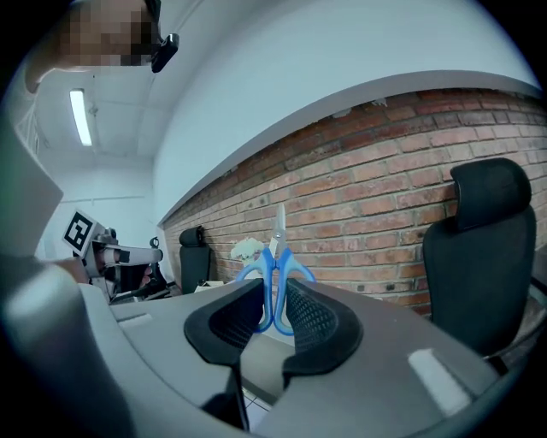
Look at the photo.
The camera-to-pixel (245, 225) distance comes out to 703mm.
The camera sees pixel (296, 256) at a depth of 536mm.
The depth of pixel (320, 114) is 350mm.
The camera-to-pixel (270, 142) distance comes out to 494mm.
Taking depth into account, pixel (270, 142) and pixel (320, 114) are 226mm apart.
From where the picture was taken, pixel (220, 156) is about 572mm away.
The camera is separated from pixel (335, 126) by 389mm.
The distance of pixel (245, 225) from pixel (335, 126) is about 624mm.
